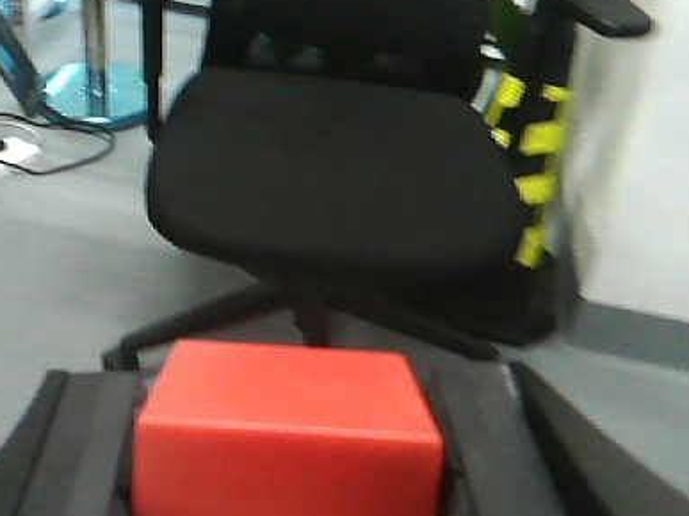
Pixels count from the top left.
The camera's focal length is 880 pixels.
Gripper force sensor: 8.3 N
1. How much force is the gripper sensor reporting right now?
It reads 8.3 N.
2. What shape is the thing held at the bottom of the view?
It is a rectangular block with flat sides.
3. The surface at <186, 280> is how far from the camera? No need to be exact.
approx. 1.6 metres
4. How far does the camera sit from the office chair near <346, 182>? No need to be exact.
approx. 1.2 metres
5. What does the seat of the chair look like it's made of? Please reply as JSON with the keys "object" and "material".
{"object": "chair seat", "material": "fabric"}
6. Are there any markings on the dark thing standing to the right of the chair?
Yes, it has bright yellow patches running down it.
